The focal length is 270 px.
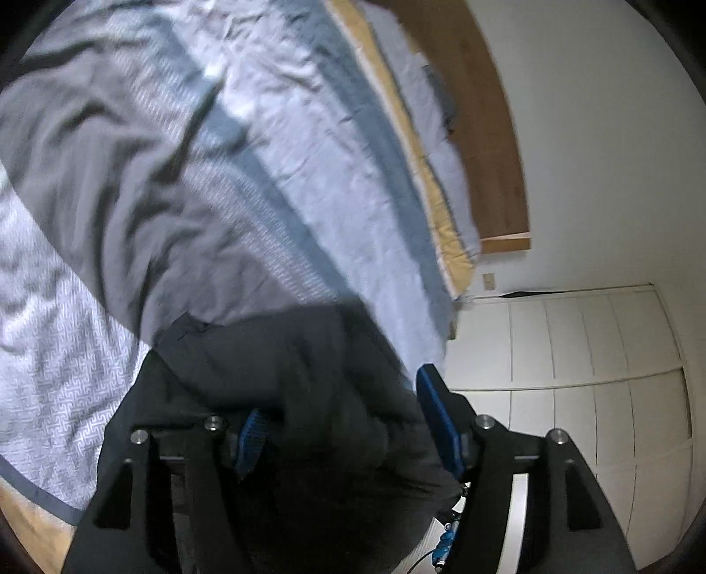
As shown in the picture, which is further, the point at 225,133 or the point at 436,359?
the point at 436,359

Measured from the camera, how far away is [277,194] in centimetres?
35.2

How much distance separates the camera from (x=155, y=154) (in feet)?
0.625

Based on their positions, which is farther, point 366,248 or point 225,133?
point 366,248

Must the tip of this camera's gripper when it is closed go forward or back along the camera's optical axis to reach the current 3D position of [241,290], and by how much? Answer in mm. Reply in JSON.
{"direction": "forward", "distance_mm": 164}

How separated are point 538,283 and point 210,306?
226.7cm

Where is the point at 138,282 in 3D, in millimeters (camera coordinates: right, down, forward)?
(-191, -13, 189)

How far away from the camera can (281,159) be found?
35.9 cm

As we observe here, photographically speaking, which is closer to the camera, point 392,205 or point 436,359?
point 392,205

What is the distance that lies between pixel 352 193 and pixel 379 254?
0.520 ft

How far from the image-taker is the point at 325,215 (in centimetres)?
44.3

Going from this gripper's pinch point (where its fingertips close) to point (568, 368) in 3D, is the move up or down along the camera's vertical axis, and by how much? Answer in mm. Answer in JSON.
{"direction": "down", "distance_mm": 443}

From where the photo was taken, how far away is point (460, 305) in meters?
2.098

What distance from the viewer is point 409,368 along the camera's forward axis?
72.8 cm

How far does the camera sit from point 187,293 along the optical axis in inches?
9.29

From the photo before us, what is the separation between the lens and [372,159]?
62.8 centimetres

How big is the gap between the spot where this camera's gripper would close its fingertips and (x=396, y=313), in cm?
55.4

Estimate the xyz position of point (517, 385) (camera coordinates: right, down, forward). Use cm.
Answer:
(110.0, 58.1, 147.9)

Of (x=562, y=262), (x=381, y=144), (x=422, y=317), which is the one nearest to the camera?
(x=381, y=144)

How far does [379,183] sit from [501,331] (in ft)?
5.509

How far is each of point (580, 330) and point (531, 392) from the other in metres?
0.650

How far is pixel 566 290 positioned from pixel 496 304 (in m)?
0.663

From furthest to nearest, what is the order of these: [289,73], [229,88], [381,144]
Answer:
[381,144], [289,73], [229,88]

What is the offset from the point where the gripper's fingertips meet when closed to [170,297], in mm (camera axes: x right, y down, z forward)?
(-174, -35, 90)

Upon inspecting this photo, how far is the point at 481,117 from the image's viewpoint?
1.097 meters

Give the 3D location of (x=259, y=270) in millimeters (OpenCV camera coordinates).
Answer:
(-113, -32, 321)

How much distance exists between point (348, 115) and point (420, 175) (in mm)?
581
